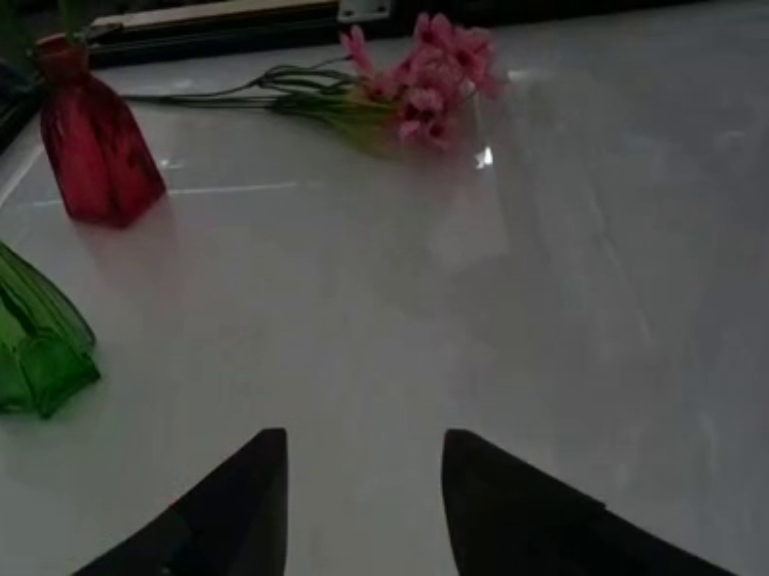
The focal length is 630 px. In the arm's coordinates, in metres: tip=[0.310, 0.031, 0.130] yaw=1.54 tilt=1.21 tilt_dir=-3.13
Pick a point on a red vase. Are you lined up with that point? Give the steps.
Red vase: at (111, 184)
Spot straight below the gripper: below the image
Error right in the image ≈ -0.151 m
Error up in the image ≈ 0.301 m
Image right, in the arm's axes = (cos(yaw), sin(yaw)) = (cos(1.54), sin(1.54)) = (0.031, 1.000)
Image up, in the arm's axes = (-sin(yaw), cos(yaw)) = (-1.000, 0.031)
Move = error right × image right + error up × image up = -0.151 × (0.031, 1.000) + 0.301 × (-1.000, 0.031) = (-0.306, -0.142) m
Target = tip + move = (0.310, 0.031) + (-0.306, -0.142) = (0.004, -0.111) m
Length of the move = √((-0.306)² + (-0.142)²) = 0.337 m
Lined up (within 0.02 m)? 0.337 ≥ 0.02, so no
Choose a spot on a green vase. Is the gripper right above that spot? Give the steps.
Green vase: at (26, 339)
Spot straight below the gripper: below the image
Error right in the image ≈ -0.156 m
Error up in the image ≈ 0.153 m
Image right, in the arm's axes = (cos(yaw), sin(yaw)) = (cos(1.54), sin(1.54)) = (0.031, 1.000)
Image up, in the arm's axes = (-sin(yaw), cos(yaw)) = (-1.000, 0.031)
Move = error right × image right + error up × image up = -0.156 × (0.031, 1.000) + 0.153 × (-1.000, 0.031) = (-0.158, -0.151) m
Target = tip + move = (0.310, 0.031) + (-0.158, -0.151) = (0.152, -0.120) m
Length of the move = √((-0.158)² + (-0.151)²) = 0.219 m
Lined up (within 0.02 m)? 0.219 ≥ 0.02, so no
